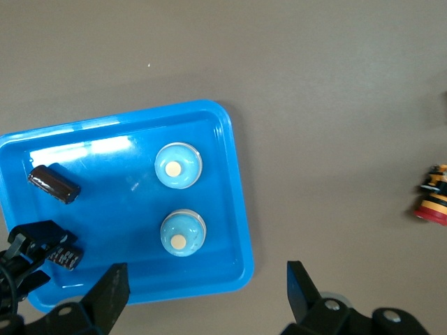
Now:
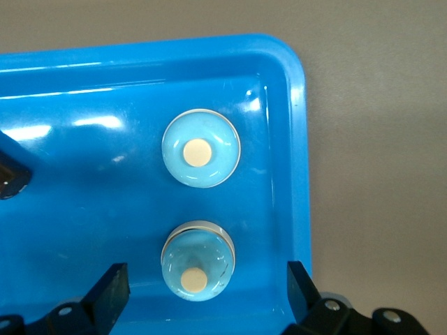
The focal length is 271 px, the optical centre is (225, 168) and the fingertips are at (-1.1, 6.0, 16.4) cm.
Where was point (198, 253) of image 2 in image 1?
[180, 226]
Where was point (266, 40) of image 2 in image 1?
[206, 102]
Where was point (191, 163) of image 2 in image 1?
[170, 175]
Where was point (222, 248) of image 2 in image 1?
[195, 223]
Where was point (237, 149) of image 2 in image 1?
[198, 163]
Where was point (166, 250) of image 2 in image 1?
[162, 227]
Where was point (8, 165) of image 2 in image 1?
[68, 184]
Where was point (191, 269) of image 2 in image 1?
[176, 235]
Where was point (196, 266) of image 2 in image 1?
[179, 233]
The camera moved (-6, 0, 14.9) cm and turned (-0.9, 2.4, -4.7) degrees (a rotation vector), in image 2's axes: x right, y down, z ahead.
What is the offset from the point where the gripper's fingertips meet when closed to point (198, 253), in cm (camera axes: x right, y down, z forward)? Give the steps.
Same point in image 1: (180, 226)
Lens distortion: small
With the camera's turn undone = (180, 226) rotated by (0.9, -2.4, 4.7) degrees = (164, 218)
Parallax in y = 218 - 253 = -35 px
Pixels from centre = 218 - 168 = 50 px
Depth = (focal length * move down - pixels from centre * move ahead) / parallax = (271 * 0 - 50 * 14.9) / (-35) = (0 - 745) / (-35) = -745 / (-35) = 21.3 cm
Right of the camera = (x - centre x) * depth / focal length = (198 - 225) * 21.3 / 271 = -2.1 cm
Down from the camera = (y - centre y) * depth / focal length = (253 - 168) * 21.3 / 271 = 6.7 cm
From the fingertips = (right, down, depth) - fingertips = (-2.1, 6.7, 21.3) - (-1.1, 6.0, 16.4) = (-1.0, 0.7, 4.9) cm
Is that point where the fingertips would close? no
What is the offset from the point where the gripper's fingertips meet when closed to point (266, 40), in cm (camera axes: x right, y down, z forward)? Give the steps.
Same point in image 1: (206, 102)
Lens distortion: small
With the camera's turn undone = (206, 102) rotated by (0.9, -2.4, 4.7) degrees = (200, 95)
Parallax in x = 200 - 266 = -66 px
Pixels from centre = 200 - 225 = -25 px
Depth = (focal length * move right - pixels from centre * move ahead) / parallax = (271 * (-6) - (-25) * 14.9) / (-66) = (-1626 - (-372.5)) / (-66) = -1253.5 / (-66) = 19.0 cm
Right of the camera = (x - centre x) * depth / focal length = (266 - 225) * 19.0 / 271 = 2.9 cm
Down from the camera = (y - centre y) * depth / focal length = (40 - 168) * 19.0 / 271 = -9.0 cm
From the fingertips = (right, down, depth) - fingertips = (2.9, -9.0, 19.0) - (-1.1, 6.0, 16.4) = (4.0, -15.0, 2.6) cm
Is that point where the fingertips would close? no
